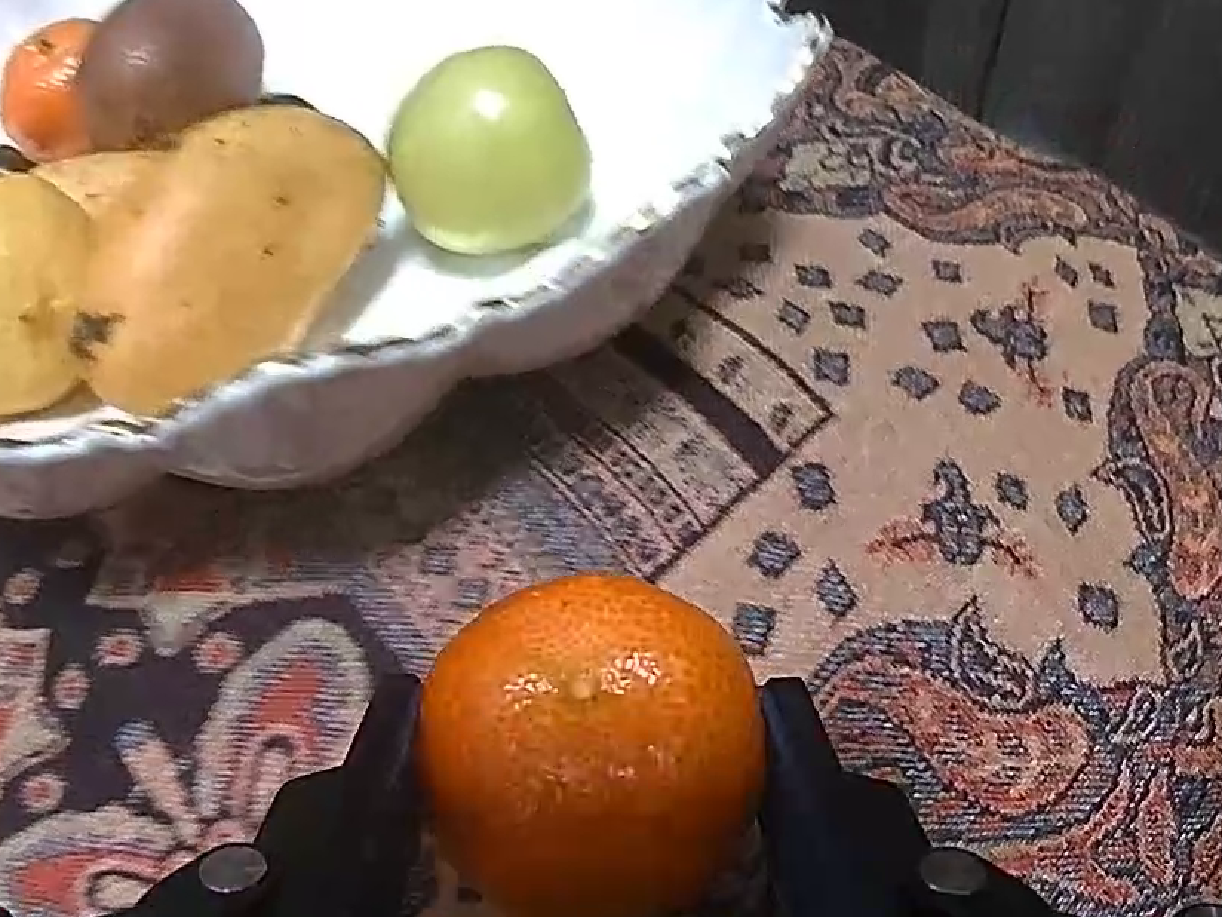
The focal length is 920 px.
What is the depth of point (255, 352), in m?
0.170
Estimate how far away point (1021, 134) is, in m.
0.340
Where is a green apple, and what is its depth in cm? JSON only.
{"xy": [488, 169], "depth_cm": 18.3}
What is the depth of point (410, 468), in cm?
18.6
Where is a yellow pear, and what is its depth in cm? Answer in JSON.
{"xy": [221, 255], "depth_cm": 15.9}
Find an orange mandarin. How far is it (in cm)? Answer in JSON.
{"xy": [589, 748], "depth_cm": 9.6}
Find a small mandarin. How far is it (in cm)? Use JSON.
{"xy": [43, 88], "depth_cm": 22.1}
